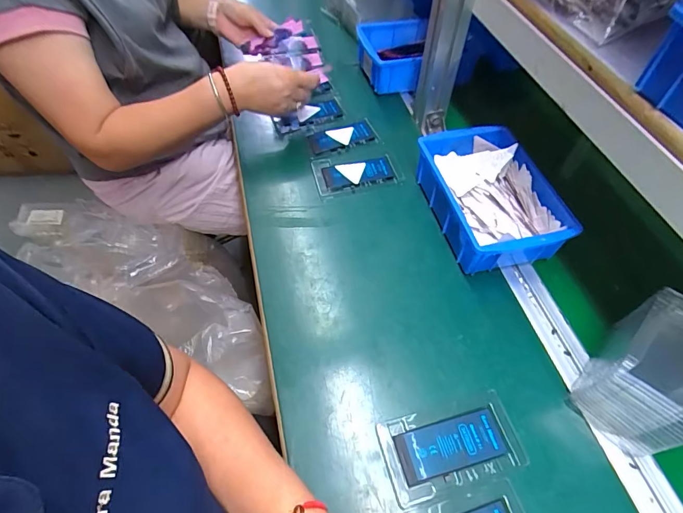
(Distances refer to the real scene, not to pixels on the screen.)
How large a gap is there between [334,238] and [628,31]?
365 millimetres

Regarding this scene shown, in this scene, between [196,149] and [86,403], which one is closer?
[86,403]

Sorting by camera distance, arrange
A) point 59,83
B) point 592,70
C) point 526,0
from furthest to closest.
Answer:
point 59,83, point 526,0, point 592,70

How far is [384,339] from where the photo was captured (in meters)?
0.443

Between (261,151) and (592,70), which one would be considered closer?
(592,70)

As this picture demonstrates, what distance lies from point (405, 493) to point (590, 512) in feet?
0.531

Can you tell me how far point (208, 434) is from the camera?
0.344 m

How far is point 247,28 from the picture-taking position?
0.713 meters

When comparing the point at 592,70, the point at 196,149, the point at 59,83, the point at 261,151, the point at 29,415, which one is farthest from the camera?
the point at 196,149

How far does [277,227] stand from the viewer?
53.6 centimetres

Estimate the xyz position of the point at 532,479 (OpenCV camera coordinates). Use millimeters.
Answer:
(175, 204, 360)

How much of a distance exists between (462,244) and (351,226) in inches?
5.77

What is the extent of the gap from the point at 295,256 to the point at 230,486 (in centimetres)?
26.6

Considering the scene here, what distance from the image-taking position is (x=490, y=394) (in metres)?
0.400

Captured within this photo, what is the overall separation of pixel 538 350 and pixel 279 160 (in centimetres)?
48.4

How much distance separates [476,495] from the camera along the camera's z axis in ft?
1.156

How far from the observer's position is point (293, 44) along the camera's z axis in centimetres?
73.8

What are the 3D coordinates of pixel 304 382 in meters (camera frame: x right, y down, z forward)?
(-0.038, 0.132, 0.413)

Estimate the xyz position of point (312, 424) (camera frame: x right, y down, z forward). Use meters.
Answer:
(-0.029, 0.167, 0.392)

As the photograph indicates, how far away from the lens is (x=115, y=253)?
81.0cm

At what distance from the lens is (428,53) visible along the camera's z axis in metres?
0.566

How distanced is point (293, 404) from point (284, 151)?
0.428 metres

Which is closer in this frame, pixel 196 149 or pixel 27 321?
pixel 27 321
